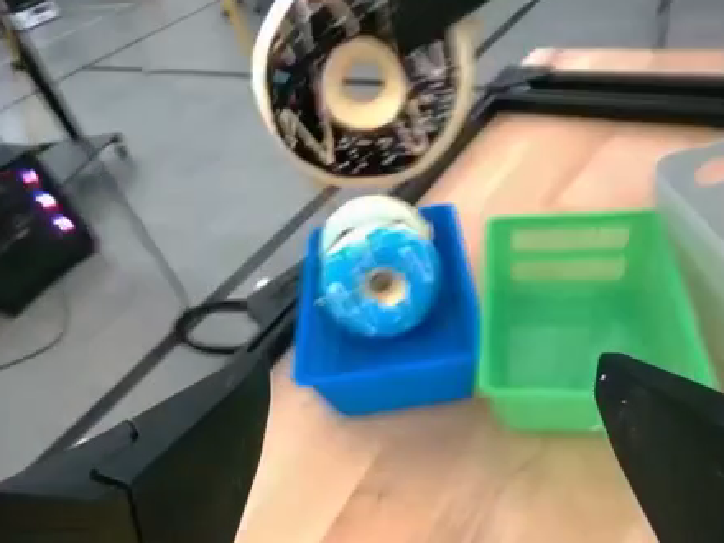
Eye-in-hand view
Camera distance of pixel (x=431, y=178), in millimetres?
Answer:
527 mm
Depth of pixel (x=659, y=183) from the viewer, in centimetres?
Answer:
33.2 cm
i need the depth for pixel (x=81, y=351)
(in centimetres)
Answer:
178.5 cm
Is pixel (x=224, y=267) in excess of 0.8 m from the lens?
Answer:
yes
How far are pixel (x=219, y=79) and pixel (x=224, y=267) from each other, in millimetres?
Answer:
2055 mm
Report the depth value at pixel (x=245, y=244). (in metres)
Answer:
2.036 m
